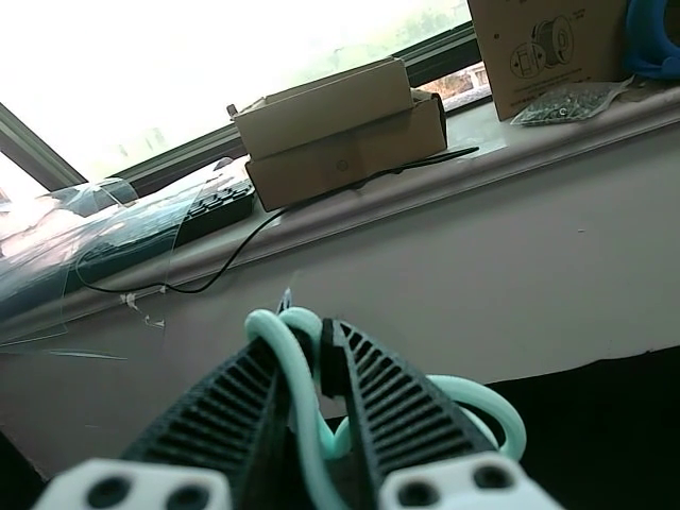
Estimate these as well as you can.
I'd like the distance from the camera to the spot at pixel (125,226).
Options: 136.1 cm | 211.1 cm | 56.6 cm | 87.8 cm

56.6 cm

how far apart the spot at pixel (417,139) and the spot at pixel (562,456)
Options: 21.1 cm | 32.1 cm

32.1 cm

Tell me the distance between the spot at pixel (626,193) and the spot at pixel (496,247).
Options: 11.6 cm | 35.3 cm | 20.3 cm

11.6 cm

